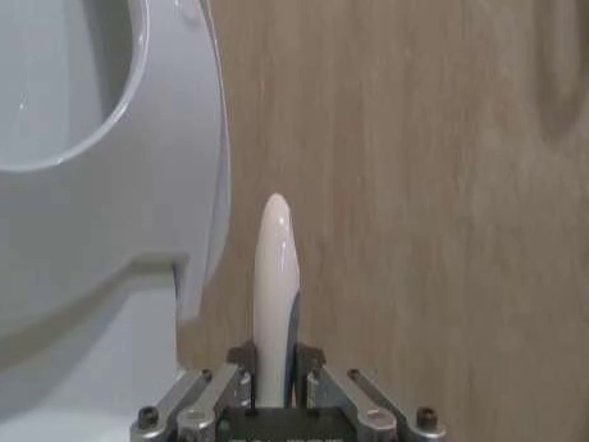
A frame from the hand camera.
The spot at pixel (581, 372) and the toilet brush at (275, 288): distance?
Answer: approximately 0.486 metres
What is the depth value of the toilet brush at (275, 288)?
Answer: approximately 0.183 metres
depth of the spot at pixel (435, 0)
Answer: approximately 0.600 metres
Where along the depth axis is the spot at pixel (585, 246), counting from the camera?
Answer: approximately 0.513 metres
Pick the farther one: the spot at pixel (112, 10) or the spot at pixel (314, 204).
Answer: the spot at pixel (314, 204)
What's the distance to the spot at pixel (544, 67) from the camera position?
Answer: approximately 0.539 metres
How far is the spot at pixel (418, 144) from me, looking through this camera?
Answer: approximately 0.599 metres
